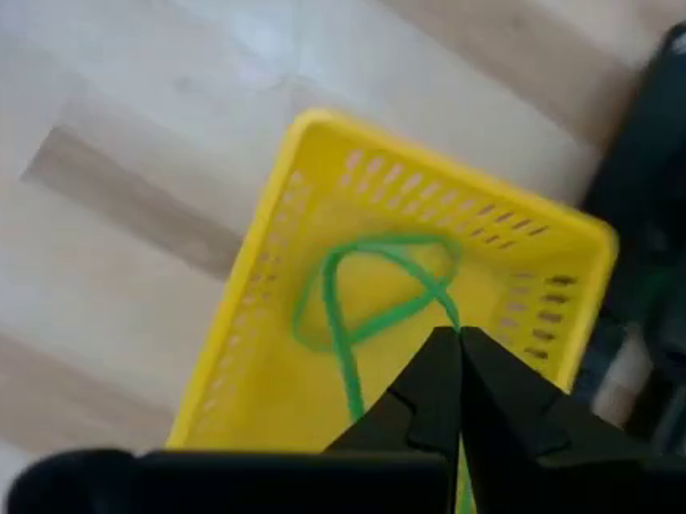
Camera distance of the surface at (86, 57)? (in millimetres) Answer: 212 millimetres
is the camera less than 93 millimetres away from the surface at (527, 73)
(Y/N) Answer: N
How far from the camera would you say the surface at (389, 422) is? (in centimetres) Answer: 6.5 centimetres
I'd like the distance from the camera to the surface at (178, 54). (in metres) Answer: 0.215 metres
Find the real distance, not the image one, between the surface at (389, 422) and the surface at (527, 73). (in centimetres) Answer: 20.7 centimetres
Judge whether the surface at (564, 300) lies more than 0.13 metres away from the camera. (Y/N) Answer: Y
